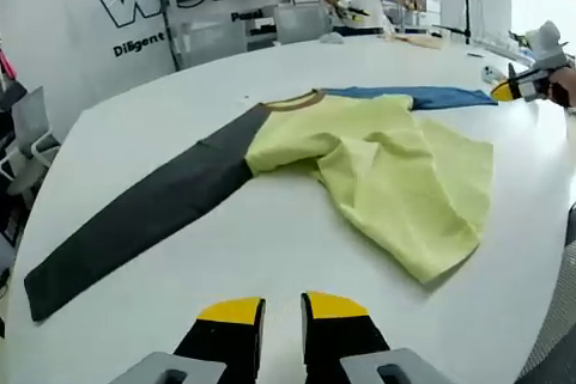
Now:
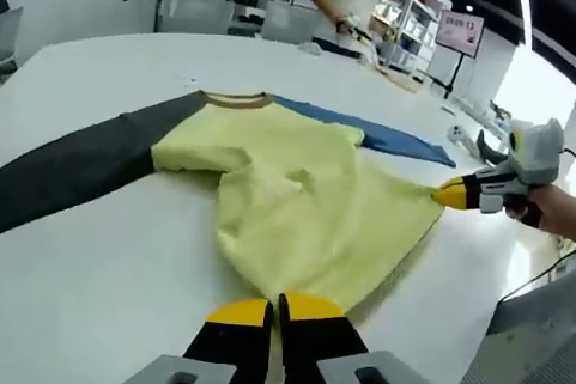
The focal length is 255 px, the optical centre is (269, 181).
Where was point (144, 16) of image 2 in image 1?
[162, 59]
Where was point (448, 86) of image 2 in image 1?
[466, 31]
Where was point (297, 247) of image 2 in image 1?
[399, 195]
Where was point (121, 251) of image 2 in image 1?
[252, 245]
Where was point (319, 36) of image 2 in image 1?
[336, 25]
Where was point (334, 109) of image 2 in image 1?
[378, 85]
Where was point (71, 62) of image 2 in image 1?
[120, 116]
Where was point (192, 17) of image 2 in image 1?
[209, 46]
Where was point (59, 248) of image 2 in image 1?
[189, 260]
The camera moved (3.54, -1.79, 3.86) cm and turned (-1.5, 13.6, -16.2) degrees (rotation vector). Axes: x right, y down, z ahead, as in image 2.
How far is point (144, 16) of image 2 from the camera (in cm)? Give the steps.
In image 1: (162, 59)
Lens distortion: too large to triangulate
Depth ≈ 185.3 cm
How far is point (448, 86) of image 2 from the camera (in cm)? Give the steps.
In image 1: (466, 31)
Lens distortion: too large to triangulate
Depth ≈ 163.1 cm
